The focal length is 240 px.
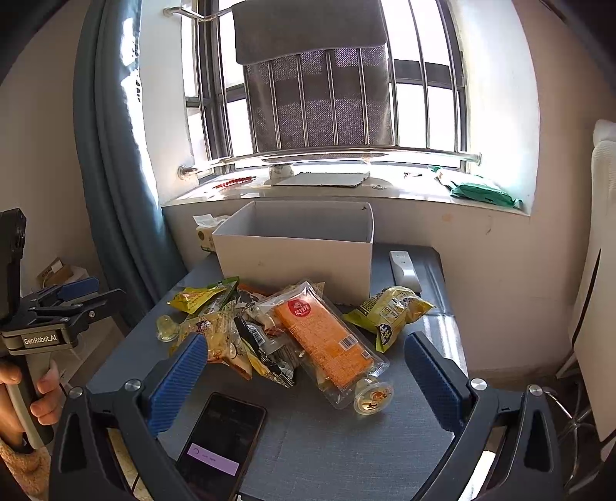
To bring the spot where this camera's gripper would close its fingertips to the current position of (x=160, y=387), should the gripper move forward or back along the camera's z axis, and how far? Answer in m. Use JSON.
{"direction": "back", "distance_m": 0.064}

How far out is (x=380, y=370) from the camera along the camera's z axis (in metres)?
0.243

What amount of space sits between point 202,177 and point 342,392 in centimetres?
112.7

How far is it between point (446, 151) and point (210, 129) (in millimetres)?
1128

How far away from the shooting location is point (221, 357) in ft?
0.868

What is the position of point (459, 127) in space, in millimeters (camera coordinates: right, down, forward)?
(652, -579, 703)

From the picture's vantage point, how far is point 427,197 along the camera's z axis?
516mm

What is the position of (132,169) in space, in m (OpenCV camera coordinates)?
(-0.524, -0.296, 0.542)

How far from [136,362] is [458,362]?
50.1cm

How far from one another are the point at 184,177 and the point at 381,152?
832 millimetres

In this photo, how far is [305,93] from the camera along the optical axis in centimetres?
79.3

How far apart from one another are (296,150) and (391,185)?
49.7cm

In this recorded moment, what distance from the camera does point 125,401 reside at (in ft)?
0.171

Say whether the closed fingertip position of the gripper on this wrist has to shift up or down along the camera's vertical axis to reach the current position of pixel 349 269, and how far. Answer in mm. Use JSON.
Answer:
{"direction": "up", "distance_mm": 32}

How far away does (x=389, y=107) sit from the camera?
29.16 inches

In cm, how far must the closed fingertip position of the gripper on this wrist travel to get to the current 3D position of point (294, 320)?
14.6

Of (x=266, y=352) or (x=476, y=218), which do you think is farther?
(x=476, y=218)

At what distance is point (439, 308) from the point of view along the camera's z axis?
1.163 ft

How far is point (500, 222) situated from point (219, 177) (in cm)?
118.8

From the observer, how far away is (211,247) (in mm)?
597

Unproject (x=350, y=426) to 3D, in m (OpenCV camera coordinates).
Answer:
(0.053, 0.178, 0.216)

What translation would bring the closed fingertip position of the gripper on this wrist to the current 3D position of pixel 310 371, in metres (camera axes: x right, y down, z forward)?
(0.006, 0.078, 0.112)

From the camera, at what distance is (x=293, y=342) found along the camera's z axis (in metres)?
0.262

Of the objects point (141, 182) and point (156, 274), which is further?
point (156, 274)

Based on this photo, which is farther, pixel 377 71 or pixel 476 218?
pixel 377 71

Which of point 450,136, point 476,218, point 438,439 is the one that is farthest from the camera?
point 450,136

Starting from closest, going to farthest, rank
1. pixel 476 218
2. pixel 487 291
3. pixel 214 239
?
1. pixel 214 239
2. pixel 476 218
3. pixel 487 291
